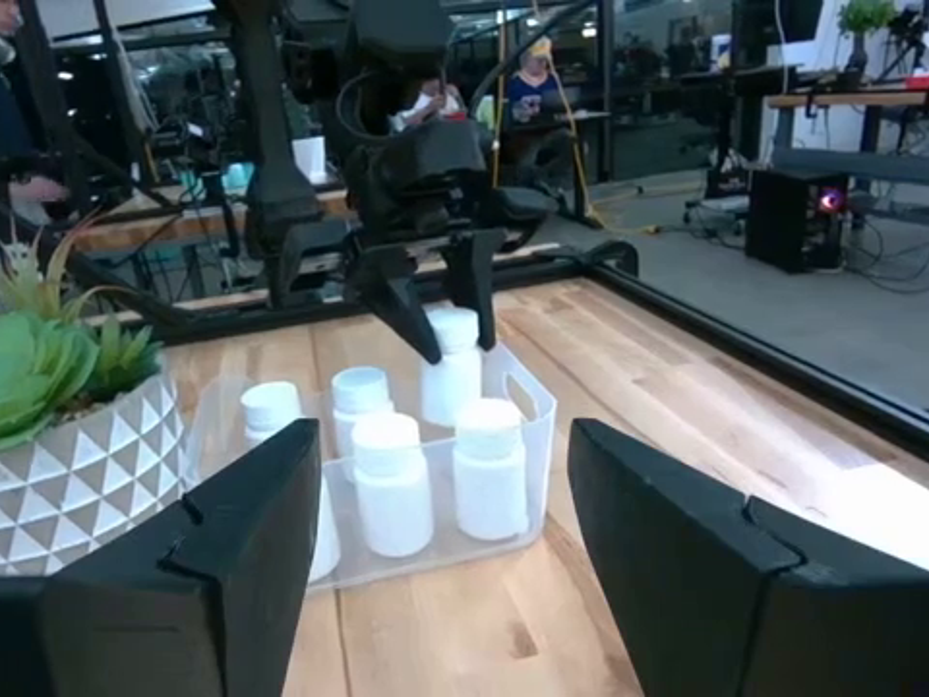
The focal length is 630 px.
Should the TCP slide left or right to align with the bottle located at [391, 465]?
left
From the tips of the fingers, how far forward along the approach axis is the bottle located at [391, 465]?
about 174 mm
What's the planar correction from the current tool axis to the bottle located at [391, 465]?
15 mm to the left; 108 mm down
